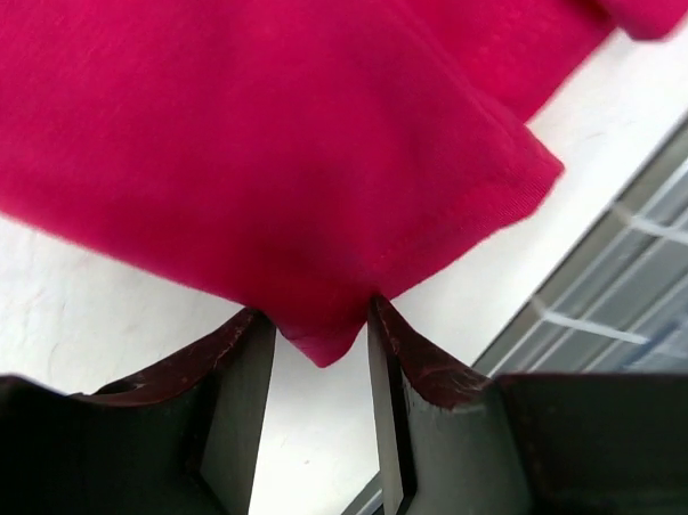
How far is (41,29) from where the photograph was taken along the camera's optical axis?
9.3cm

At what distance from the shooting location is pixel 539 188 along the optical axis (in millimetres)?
125

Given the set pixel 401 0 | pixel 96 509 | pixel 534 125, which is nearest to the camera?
pixel 96 509

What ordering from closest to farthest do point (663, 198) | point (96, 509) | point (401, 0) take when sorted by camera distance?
point (96, 509) < point (401, 0) < point (663, 198)

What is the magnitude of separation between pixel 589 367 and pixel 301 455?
5.64 inches

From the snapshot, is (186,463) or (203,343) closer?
(186,463)

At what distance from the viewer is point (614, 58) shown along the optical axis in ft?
0.383

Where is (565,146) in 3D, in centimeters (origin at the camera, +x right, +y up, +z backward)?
(6.5, 3.3, -13.1)

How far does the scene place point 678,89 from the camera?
125mm

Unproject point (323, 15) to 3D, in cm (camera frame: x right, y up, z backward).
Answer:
(-0.5, 5.3, -9.8)

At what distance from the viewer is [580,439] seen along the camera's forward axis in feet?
0.106

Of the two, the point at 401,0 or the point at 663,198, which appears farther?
the point at 663,198

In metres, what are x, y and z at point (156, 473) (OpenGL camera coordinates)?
(-0.025, -0.029, -0.060)

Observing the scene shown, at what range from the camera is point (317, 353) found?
0.158 m

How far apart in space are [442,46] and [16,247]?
12.5cm

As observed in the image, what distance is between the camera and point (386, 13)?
99 millimetres

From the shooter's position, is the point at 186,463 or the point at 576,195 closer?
the point at 186,463

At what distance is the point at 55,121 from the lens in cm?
10.5

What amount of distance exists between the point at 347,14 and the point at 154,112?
2.02 inches

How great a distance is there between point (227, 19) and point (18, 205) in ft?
0.238

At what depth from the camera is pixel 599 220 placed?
0.157 m

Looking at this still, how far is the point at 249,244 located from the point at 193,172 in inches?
1.05

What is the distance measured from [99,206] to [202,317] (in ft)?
0.162
